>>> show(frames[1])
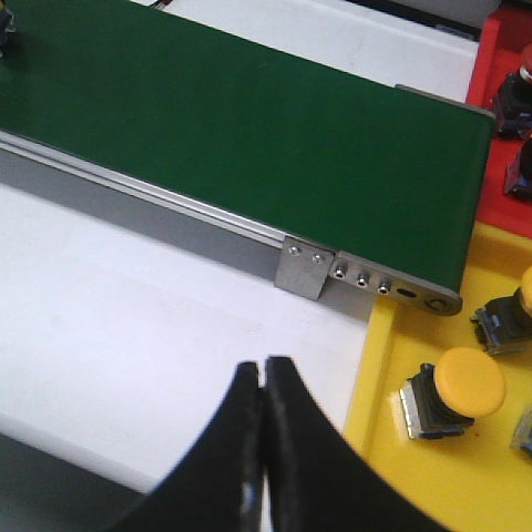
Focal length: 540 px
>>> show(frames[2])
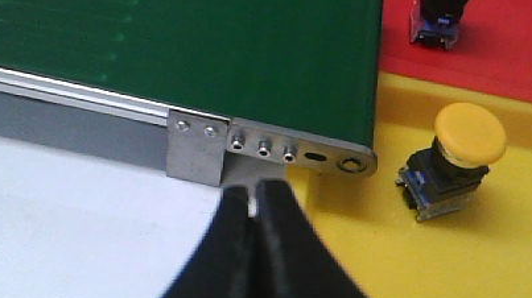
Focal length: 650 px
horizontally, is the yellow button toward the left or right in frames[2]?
right
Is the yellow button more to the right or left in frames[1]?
right
